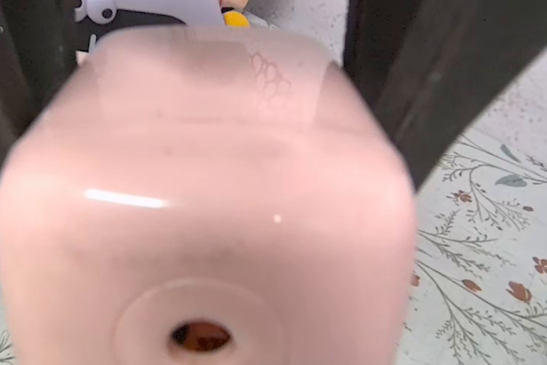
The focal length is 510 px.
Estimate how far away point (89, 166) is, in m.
0.06
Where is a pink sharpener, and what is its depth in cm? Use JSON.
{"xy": [206, 213], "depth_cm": 5.4}
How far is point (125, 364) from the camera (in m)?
0.06
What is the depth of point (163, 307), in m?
0.06
